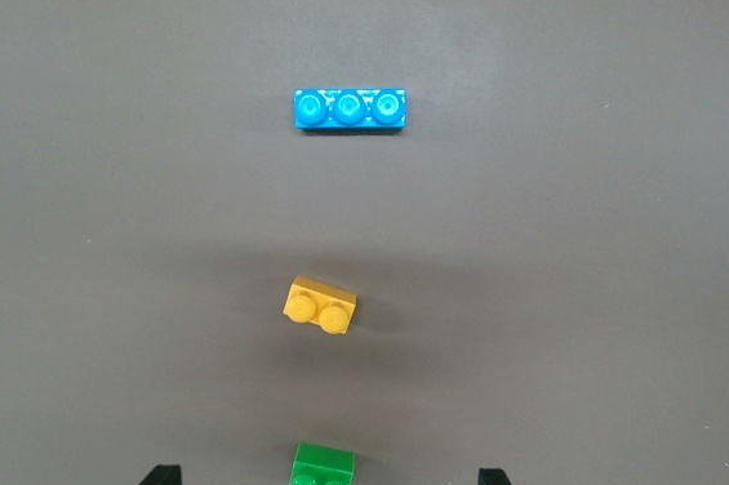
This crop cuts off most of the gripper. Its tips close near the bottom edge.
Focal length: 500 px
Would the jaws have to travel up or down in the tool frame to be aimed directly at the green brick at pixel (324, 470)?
It's down in the gripper's frame.
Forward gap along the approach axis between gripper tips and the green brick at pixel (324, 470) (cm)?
Something like 34 centimeters.
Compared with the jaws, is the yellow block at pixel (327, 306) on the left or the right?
From what I can see, left.
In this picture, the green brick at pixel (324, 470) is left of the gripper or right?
Left, I think.
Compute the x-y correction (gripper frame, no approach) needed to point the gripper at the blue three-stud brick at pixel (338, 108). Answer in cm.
Go 1 centimeter left and 19 centimeters up.
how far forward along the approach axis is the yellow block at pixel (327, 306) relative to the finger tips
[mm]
296 millimeters or so.
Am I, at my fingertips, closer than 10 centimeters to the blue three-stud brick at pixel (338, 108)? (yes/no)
no
